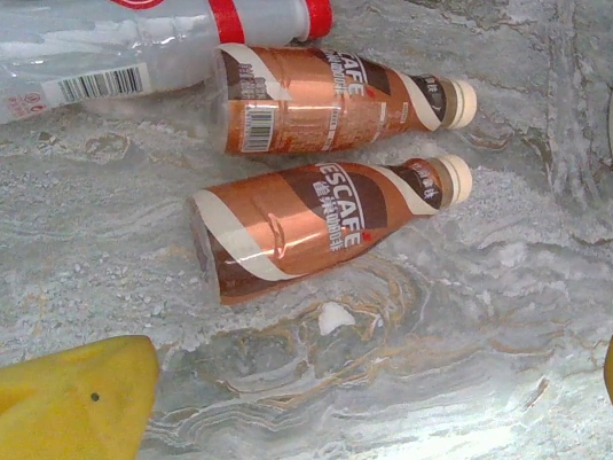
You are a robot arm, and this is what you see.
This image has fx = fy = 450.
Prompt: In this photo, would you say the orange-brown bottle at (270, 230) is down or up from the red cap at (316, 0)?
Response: Down.

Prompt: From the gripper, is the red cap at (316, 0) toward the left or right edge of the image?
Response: Left.

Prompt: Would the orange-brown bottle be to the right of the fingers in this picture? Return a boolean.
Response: False

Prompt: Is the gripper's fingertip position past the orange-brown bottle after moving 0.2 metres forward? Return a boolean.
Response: True

